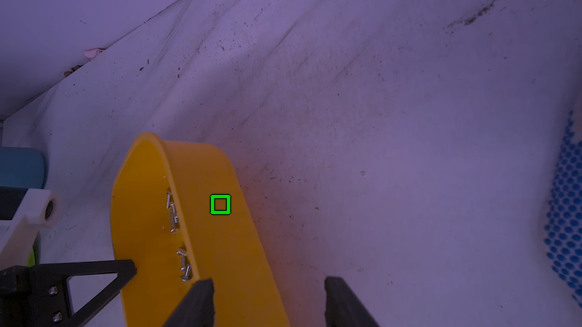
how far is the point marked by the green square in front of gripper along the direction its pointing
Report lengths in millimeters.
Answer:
79mm.
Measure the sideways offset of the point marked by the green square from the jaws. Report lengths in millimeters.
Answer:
34mm left.
